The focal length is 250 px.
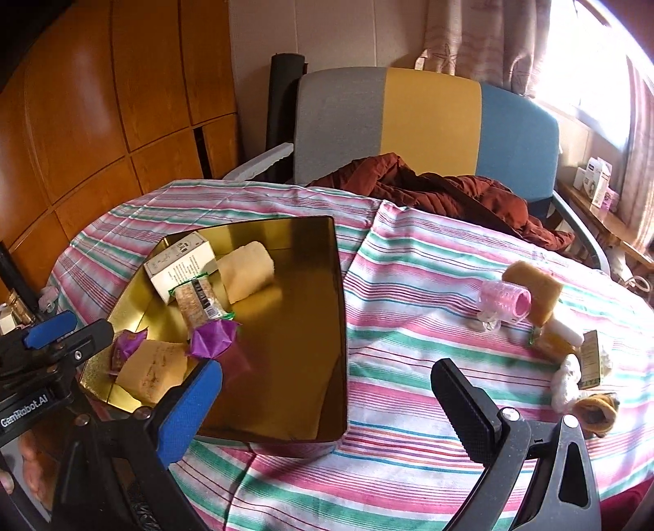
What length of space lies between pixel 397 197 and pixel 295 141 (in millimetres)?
675

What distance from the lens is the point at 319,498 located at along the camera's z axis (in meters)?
0.143

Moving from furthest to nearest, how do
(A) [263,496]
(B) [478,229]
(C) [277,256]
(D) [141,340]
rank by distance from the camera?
(B) [478,229], (C) [277,256], (D) [141,340], (A) [263,496]

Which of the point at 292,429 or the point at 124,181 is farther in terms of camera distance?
the point at 124,181

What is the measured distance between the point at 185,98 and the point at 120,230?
0.794 metres

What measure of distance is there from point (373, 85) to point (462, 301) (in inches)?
36.37

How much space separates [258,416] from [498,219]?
573mm

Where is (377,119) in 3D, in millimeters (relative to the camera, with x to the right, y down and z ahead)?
(199, -644, 799)

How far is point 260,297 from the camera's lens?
0.305 metres

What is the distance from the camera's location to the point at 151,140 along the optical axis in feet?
2.429

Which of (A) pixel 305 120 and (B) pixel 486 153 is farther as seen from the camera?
(A) pixel 305 120

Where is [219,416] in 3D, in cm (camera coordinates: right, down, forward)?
(-9.9, 12.1, 19.8)

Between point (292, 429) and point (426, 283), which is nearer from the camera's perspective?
point (292, 429)

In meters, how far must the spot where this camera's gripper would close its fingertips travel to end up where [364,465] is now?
0.113

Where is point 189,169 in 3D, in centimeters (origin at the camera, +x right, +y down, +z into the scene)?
(-67.0, -57.8, 101.4)

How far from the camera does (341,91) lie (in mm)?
790

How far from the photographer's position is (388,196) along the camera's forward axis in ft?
1.813

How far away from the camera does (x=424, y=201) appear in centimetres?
51.4

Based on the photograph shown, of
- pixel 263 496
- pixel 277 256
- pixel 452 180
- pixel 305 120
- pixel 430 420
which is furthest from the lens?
pixel 305 120

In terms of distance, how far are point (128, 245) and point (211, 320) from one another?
398 mm

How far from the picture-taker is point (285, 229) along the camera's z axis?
13.63 inches

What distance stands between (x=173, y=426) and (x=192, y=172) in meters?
1.306

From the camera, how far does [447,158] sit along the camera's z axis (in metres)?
0.778

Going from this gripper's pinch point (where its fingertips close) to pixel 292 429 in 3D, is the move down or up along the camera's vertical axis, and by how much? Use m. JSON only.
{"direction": "down", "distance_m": 0.087}

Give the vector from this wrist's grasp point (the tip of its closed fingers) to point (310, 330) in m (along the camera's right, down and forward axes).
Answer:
(-0.017, 0.010, 0.137)

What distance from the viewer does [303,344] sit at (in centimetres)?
25.4

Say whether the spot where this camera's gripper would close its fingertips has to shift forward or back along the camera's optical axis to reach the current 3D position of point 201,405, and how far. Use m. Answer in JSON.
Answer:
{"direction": "back", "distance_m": 0.044}
